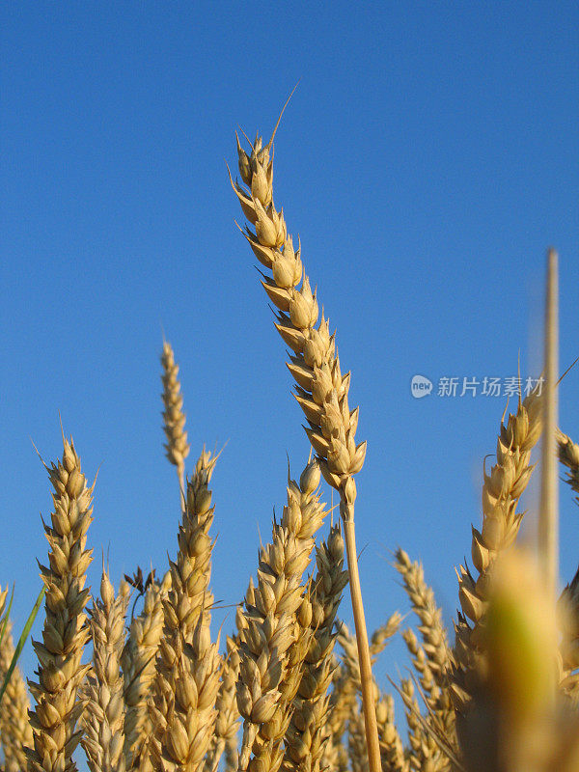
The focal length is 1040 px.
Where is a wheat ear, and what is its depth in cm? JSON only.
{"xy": [312, 382], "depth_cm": 27.0}
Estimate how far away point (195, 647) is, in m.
0.256
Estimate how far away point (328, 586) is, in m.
0.287
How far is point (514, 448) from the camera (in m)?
0.233
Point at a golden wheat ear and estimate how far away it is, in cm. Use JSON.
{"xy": [173, 416], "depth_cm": 65.7}
